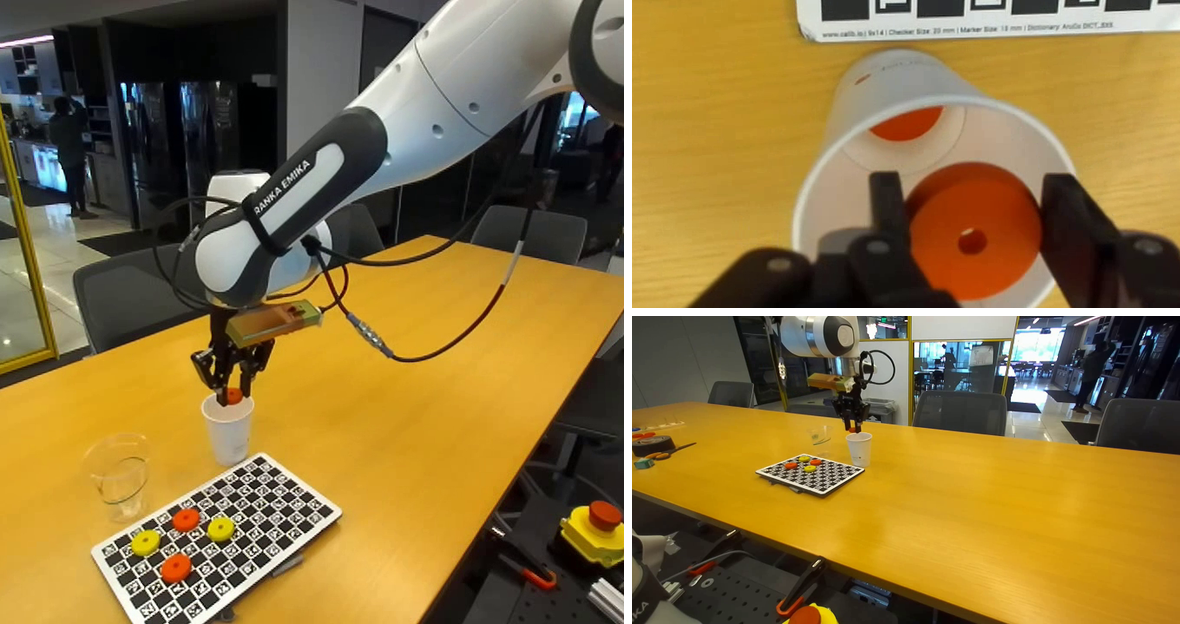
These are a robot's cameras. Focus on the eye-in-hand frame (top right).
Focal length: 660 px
> Is pixel (1016, 48) at less than 0.5 m from the camera?
yes
> Is pixel (720, 109) at less than 0.16 m from the camera?
no
> Is pixel (1163, 179) at less than 0.2 m from the camera?
no
> Is pixel (807, 21) at less than 0.2 m from the camera?
no
> Is pixel (993, 201) at less than 0.2 m from the camera?
yes
> Is pixel (746, 149) at less than 0.13 m from the camera?
no
